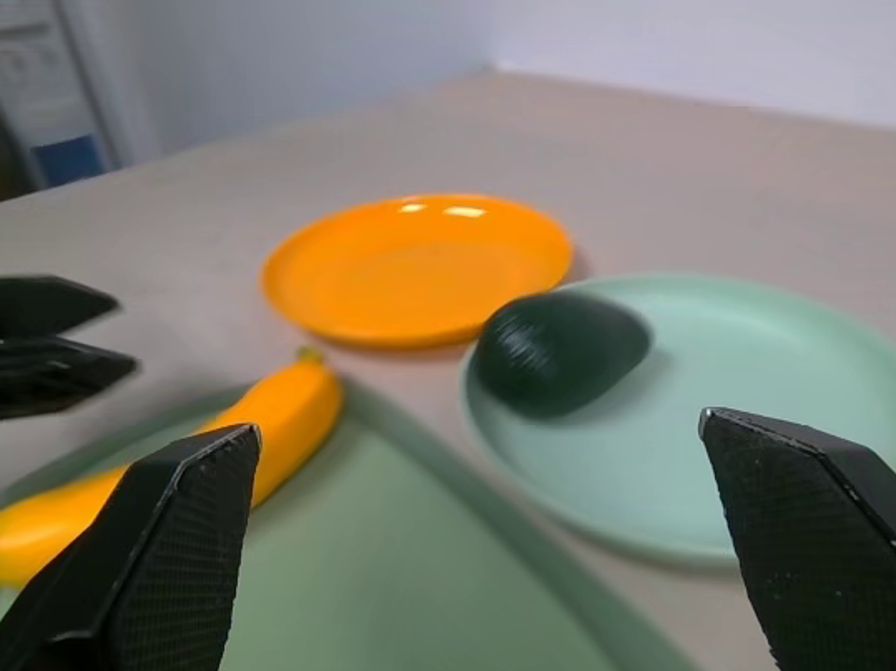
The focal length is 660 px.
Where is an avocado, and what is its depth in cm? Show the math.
Pixel: (556, 349)
Edge pixels: (512, 301), (602, 392)
Size in pixels = sqrt((602 - 512)^2 + (392 - 301)^2) = 128 px
True size: about 5.5 cm
Distance = focal length * true size / size in pixels = 660 * 5.5 / 128 = 28.4 cm
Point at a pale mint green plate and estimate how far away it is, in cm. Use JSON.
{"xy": [866, 391], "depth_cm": 26.9}
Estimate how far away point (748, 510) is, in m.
0.089
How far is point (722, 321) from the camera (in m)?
0.324
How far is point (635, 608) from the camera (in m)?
0.210
